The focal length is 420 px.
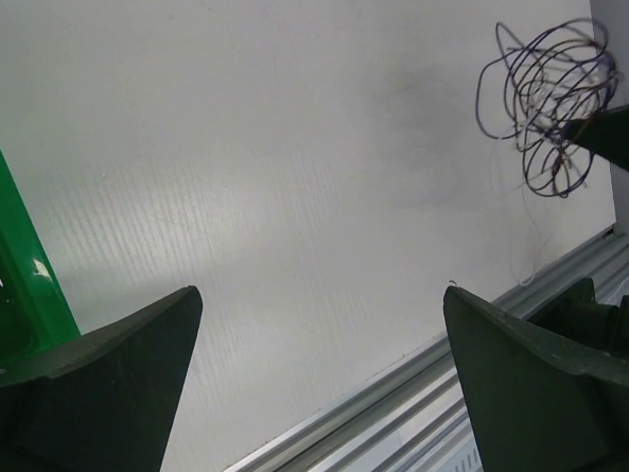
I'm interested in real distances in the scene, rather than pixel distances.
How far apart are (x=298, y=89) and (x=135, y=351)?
272mm

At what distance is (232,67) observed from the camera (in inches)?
11.77

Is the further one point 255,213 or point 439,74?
point 439,74

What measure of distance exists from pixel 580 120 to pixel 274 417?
33.0 centimetres

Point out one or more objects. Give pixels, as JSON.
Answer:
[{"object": "cables", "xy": [552, 103]}]

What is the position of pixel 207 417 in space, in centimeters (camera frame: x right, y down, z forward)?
(-7.6, 12.7, 28.4)

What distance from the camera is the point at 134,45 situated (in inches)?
10.32

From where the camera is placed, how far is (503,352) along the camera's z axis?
3.87 inches

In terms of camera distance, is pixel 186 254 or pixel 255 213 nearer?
pixel 186 254

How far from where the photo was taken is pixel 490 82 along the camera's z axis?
47.3 cm

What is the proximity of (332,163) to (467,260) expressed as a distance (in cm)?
19.5

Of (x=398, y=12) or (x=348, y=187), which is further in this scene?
(x=398, y=12)

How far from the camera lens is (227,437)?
11.52 inches

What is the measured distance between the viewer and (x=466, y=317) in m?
0.125

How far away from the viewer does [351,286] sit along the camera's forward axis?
0.353 meters

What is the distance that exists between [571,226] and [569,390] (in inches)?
23.91

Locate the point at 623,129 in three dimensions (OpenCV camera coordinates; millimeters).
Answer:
(227, -78, 302)

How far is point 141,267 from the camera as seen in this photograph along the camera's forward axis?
0.262 m
